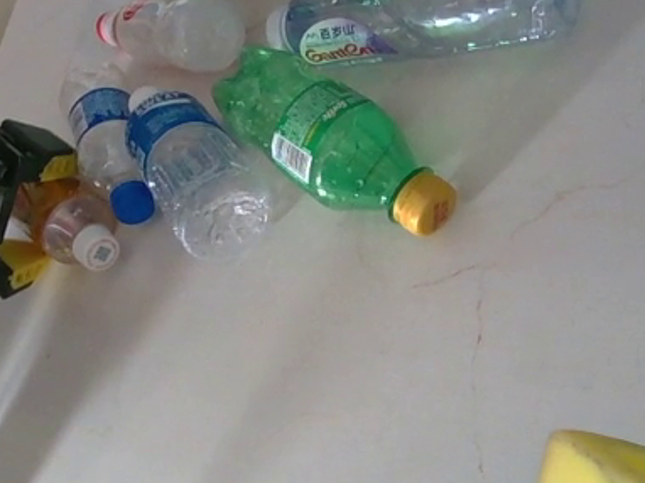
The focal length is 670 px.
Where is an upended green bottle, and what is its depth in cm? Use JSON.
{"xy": [330, 137], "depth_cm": 33.9}
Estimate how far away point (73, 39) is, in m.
0.708
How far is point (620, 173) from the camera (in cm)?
29.0
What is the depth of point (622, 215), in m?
0.284
